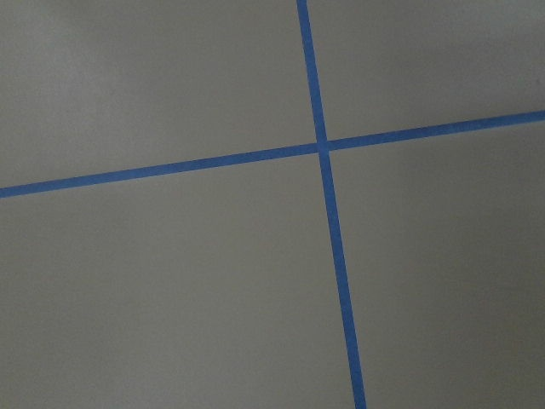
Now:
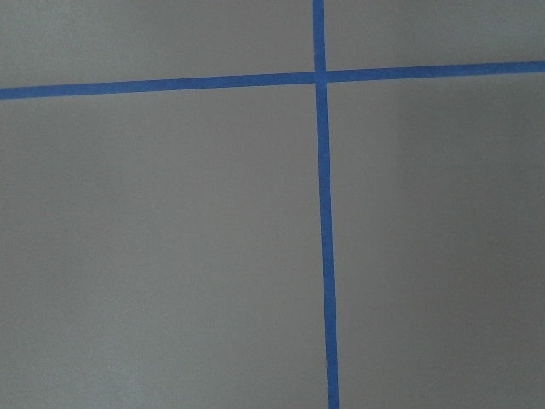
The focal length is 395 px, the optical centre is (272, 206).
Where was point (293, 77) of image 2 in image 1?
[297, 149]
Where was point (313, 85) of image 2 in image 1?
[316, 154]
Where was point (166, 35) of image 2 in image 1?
[181, 123]
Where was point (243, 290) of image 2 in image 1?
[267, 356]
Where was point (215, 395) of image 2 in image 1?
out of view
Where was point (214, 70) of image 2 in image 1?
[225, 149]
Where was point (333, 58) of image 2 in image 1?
[332, 129]
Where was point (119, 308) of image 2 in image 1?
[150, 381]
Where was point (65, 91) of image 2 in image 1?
[93, 180]
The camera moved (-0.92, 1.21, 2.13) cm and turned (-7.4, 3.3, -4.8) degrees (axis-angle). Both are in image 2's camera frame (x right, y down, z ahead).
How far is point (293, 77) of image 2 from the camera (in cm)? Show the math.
Match in image 1: (297, 149)
Lens distortion: small
With the camera's turn undone = (297, 149) rotated by (7.4, -3.3, 4.8) degrees = (282, 97)
Shift in y = 97 - 77 = 20 px
Pixels from centre = 97 - 206 = -109 px
Depth = (focal length * move down - pixels from centre * move ahead) / shift = (395 * 1.21 - (-109) * 2.13) / 20 = (477.95 - (-232.17)) / 20 = 710.12 / 20 = 35.5 cm
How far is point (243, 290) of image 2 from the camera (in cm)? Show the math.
Match in image 1: (267, 356)
Lens distortion: small
With the camera's turn undone = (267, 356) rotated by (7.4, -3.3, 4.8) degrees = (235, 299)
Shift in y = 299 - 290 = 9 px, too small to triangulate
Estimated depth: about 35.5 cm
